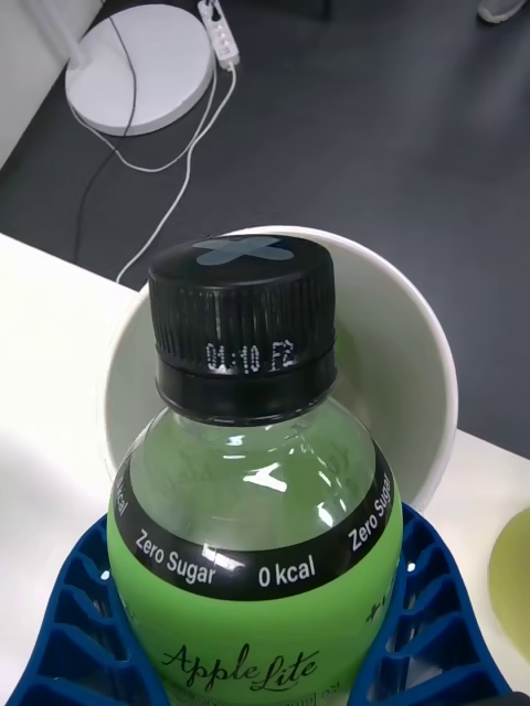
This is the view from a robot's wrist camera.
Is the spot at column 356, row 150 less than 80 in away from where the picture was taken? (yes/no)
yes
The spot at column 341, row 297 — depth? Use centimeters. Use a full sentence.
The range from the camera to the spot at column 341, row 297 is 32.0 cm.
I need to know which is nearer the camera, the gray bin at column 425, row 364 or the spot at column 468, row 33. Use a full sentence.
Of the two, the gray bin at column 425, row 364 and the spot at column 468, row 33, the one nearest the camera is the gray bin at column 425, row 364.
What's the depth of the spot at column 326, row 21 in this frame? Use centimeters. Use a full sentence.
Measured from the camera, the spot at column 326, row 21 is 155.1 cm away.
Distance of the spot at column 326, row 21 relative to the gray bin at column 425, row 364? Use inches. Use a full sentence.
Taking depth into account, the gray bin at column 425, row 364 and the spot at column 326, row 21 are 70.1 in apart.
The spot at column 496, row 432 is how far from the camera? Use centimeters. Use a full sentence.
The spot at column 496, row 432 is at a depth of 106.7 cm.
